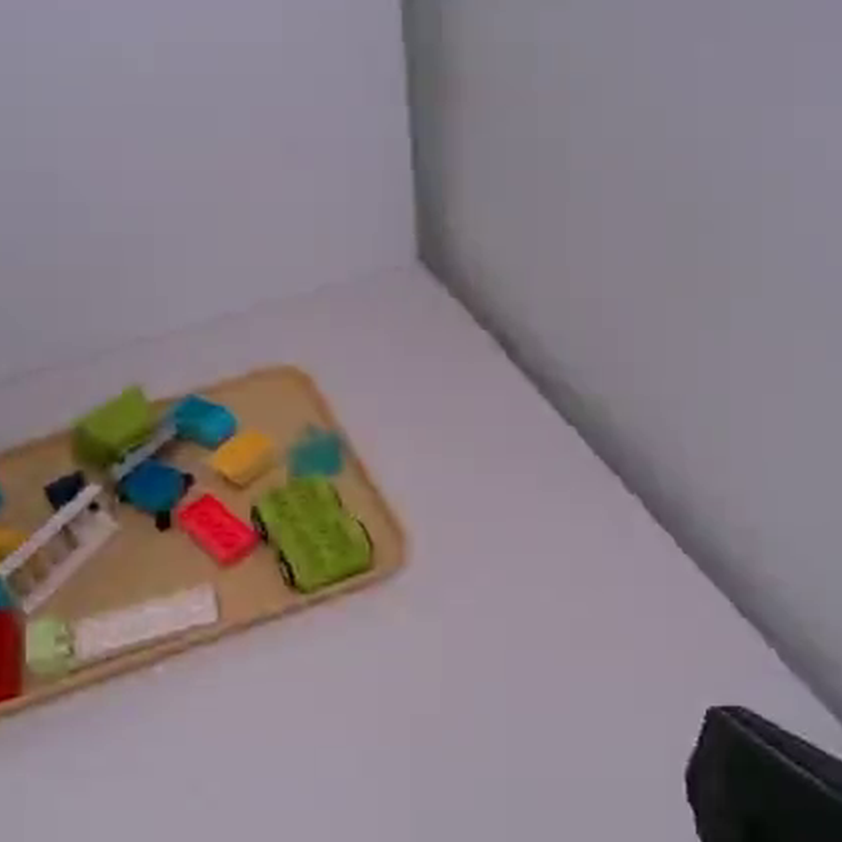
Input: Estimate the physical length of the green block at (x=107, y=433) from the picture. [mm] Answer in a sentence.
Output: At its longest, the green block at (x=107, y=433) measures roughly 68 mm.
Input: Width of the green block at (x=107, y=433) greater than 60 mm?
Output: no
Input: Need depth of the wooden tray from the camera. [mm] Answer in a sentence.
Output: The distance from the camera to the wooden tray is 572 mm.
